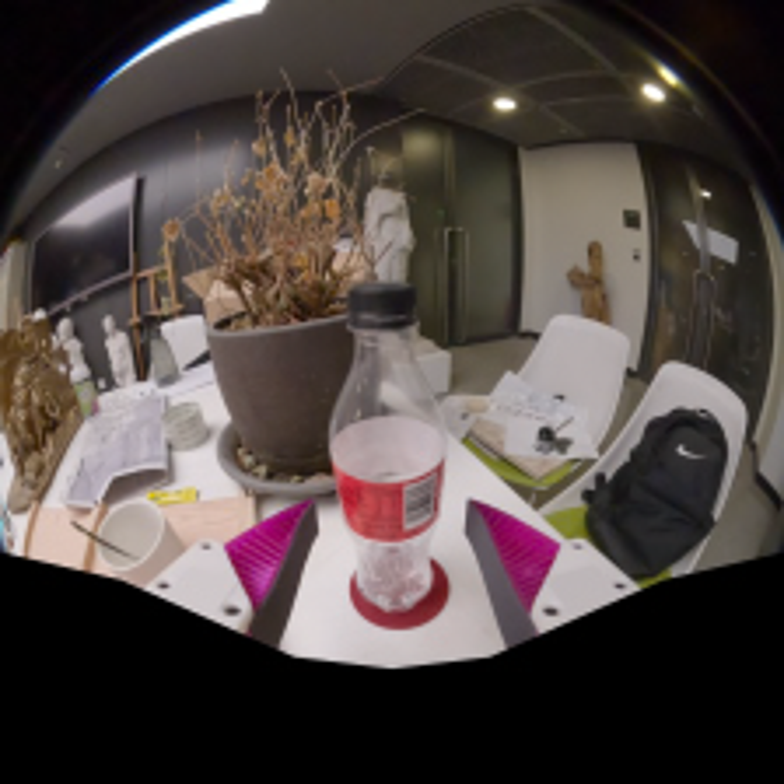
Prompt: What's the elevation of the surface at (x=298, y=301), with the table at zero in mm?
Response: 216

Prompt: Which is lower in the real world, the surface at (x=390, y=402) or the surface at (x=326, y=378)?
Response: surface at (x=326, y=378)

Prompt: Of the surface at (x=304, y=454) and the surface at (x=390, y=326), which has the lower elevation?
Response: surface at (x=304, y=454)

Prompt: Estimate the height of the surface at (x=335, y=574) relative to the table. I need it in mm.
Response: 0

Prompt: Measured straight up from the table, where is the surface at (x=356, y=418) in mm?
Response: 191

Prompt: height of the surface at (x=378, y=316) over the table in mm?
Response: 233

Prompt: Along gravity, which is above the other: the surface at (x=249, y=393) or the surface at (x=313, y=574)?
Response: surface at (x=249, y=393)

